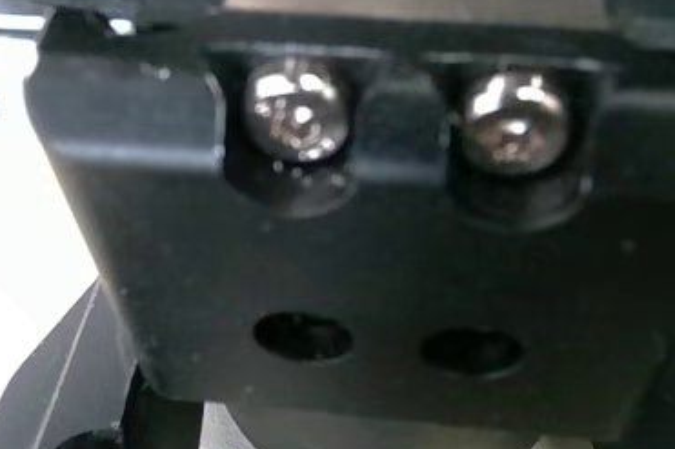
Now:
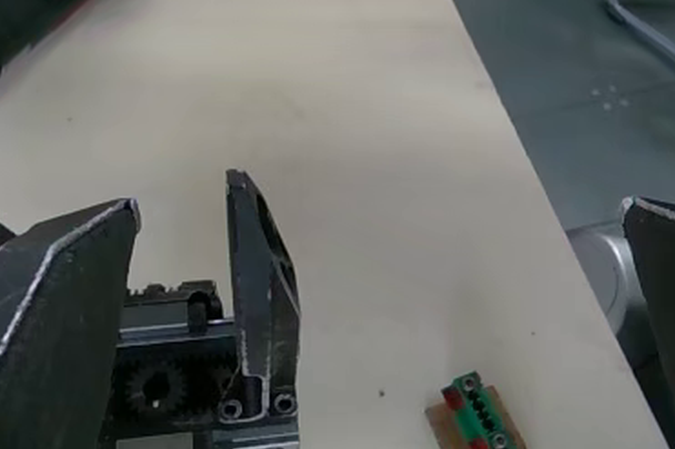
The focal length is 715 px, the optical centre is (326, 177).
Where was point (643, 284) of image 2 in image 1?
on the gripper
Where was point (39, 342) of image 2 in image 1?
on the gripper
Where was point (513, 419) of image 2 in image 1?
out of view
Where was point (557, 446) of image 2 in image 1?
out of view
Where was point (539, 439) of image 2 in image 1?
out of view
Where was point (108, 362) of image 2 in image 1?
on the gripper
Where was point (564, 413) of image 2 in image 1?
out of view
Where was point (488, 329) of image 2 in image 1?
out of view
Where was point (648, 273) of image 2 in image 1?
on the gripper
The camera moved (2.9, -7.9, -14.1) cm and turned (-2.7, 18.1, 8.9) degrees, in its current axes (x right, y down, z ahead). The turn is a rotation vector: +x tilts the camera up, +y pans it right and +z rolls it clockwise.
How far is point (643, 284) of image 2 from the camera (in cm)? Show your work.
In image 1: it moves with the camera, so can't triangulate
Estimated depth: about 9.6 cm
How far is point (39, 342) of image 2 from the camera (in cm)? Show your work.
In image 1: it moves with the camera, so can't triangulate
Estimated depth: about 6.7 cm
